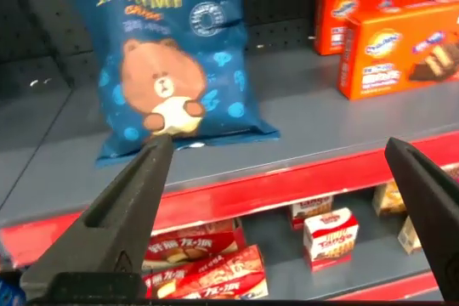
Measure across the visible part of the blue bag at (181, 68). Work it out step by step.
Real size ≈ 14.1 cm
Edge pixels: (98, 81), (244, 60)
Size in the image = √((244 − 98)² + (81 − 60)²) = 148 px
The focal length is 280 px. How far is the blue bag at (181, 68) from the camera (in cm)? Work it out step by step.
Distance = focal length × real size / size in the image = 280 × 14.1 / 148 = 26.7 cm
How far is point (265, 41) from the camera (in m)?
0.461
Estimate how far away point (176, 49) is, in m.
0.258
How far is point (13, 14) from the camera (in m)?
0.365
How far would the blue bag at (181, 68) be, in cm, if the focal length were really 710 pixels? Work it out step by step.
Distance = focal length × real size / size in the image = 710 × 14.1 / 148 = 67.6 cm
